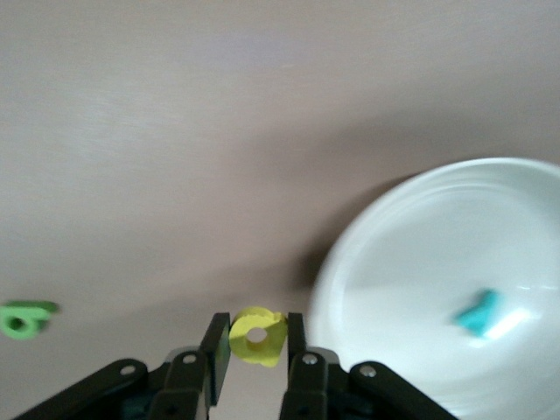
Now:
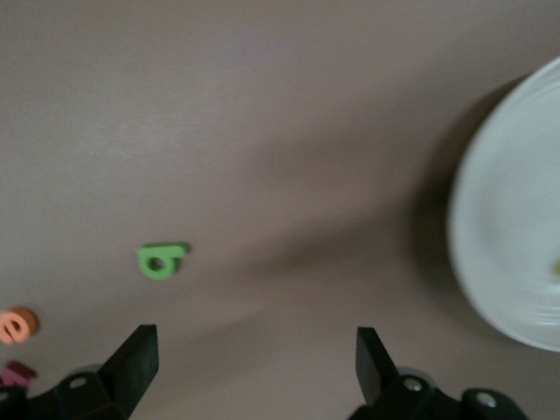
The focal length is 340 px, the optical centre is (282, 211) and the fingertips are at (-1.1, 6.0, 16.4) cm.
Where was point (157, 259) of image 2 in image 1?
[19, 319]
